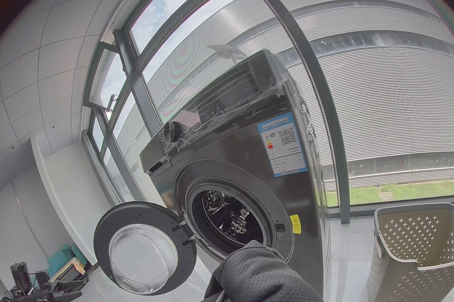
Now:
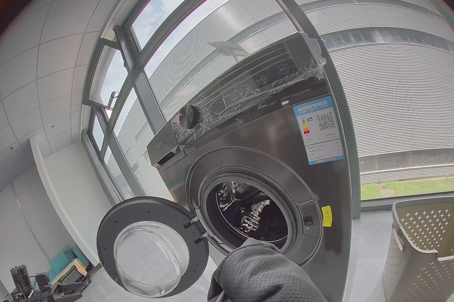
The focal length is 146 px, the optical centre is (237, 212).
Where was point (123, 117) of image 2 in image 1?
[122, 120]
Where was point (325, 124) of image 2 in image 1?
[287, 139]
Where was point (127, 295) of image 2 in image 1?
[123, 293]
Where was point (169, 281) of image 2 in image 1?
[160, 280]
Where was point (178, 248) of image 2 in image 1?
[168, 249]
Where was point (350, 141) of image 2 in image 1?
[339, 147]
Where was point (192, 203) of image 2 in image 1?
[180, 208]
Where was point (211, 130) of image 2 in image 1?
[191, 144]
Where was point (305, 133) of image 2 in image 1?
[269, 148]
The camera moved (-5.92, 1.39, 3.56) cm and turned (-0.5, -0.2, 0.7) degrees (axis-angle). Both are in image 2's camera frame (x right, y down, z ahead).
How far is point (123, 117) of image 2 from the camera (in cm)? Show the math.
Same point in image 1: (122, 120)
Lens distortion: too large to triangulate
Depth by eye ~ 156.2 cm
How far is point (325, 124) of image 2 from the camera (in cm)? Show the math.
Same point in image 1: (287, 139)
Lens distortion: too large to triangulate
Depth by eye ~ 19.9 cm
